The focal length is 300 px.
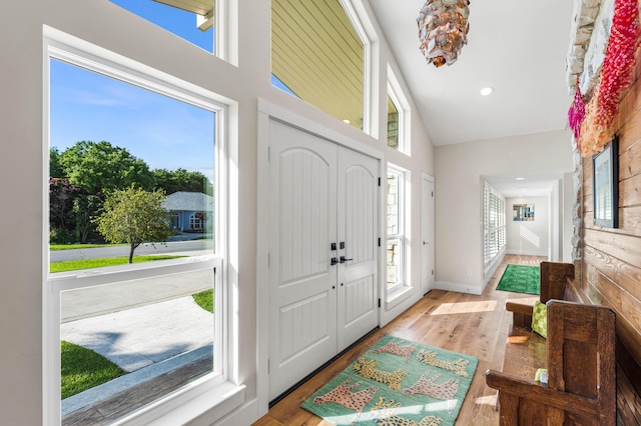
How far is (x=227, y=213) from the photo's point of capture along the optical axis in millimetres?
1884

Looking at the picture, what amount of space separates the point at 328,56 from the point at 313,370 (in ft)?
9.56

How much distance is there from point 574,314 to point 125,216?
2025mm

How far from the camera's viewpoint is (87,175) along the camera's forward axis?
4.48 feet

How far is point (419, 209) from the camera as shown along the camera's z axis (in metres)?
4.71

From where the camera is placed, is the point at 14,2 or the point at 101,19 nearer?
the point at 14,2

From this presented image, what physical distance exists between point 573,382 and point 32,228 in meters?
2.19

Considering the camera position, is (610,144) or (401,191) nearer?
(610,144)

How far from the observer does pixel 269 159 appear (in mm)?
2121

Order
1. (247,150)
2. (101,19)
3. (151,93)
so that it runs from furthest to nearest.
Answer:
1. (247,150)
2. (151,93)
3. (101,19)

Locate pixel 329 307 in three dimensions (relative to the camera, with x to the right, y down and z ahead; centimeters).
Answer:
(8, 85, 272)

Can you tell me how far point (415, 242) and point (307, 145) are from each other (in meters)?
2.77

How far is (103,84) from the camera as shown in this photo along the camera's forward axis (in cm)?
140

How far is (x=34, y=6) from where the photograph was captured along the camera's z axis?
1.11 metres

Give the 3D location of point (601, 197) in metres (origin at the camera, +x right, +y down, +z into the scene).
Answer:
(1.43, -0.08, 1.55)

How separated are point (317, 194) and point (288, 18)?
147 centimetres

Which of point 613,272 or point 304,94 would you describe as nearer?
point 613,272

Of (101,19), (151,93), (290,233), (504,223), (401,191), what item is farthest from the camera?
(504,223)

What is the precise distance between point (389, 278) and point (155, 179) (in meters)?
3.38

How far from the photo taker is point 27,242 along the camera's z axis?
110 centimetres

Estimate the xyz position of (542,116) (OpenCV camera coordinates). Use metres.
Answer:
(3.14, -1.37, 4.30)

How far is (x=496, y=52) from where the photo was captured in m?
3.45

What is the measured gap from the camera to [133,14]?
4.52 ft
